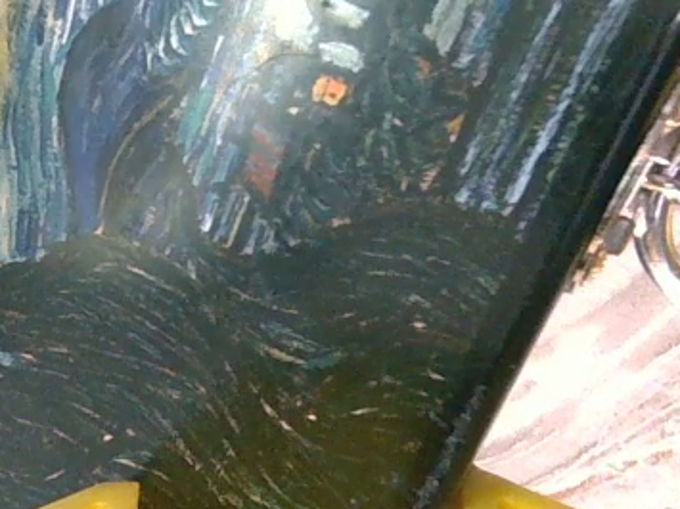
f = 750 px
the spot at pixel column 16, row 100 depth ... 9 cm
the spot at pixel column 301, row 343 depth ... 8 cm
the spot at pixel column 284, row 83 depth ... 8 cm
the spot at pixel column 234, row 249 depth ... 8 cm
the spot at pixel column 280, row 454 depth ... 9 cm
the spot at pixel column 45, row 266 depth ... 9 cm
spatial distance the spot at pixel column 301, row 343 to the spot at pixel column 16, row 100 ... 5 cm
